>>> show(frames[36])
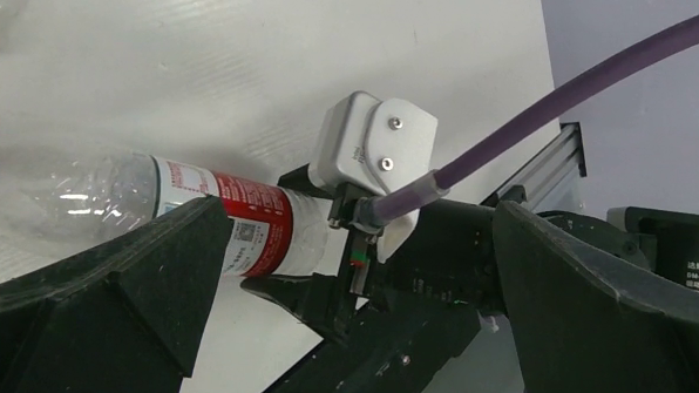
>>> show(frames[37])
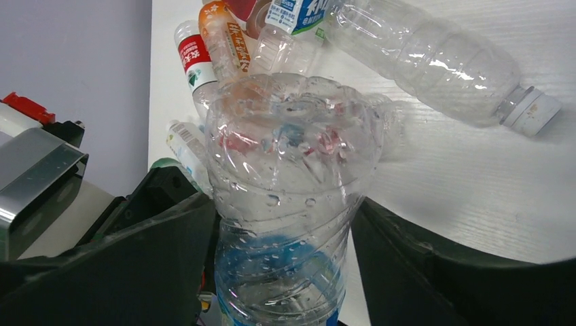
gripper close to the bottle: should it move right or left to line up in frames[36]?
left

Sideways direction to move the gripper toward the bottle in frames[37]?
right

